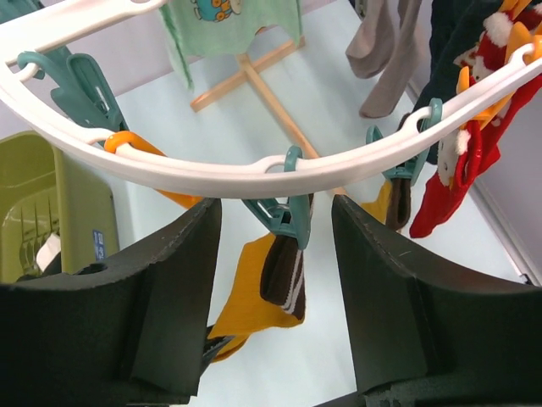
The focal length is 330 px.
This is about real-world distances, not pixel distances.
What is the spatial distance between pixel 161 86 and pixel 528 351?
82.3cm

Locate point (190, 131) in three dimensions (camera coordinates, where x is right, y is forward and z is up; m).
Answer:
(-0.168, 0.733, 0.130)

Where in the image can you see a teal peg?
(293, 223)

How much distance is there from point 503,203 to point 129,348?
0.559 metres

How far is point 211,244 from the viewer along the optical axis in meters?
0.136

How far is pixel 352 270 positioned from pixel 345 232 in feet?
0.053

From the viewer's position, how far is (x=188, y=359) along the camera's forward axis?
0.355 ft

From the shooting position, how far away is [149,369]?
7.9 centimetres

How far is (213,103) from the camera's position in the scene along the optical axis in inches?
29.63

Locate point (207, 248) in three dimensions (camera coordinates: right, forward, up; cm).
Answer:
(-2.3, 12.8, -2.2)

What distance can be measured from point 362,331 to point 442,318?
0.170 ft

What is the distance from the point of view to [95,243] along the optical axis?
52.4cm

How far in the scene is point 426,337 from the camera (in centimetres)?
6.6

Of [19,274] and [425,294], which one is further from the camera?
[19,274]

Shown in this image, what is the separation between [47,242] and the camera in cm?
59.6

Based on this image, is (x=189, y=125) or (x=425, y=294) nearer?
(x=425, y=294)

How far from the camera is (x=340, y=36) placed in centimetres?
77.1

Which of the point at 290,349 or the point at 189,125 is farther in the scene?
the point at 189,125
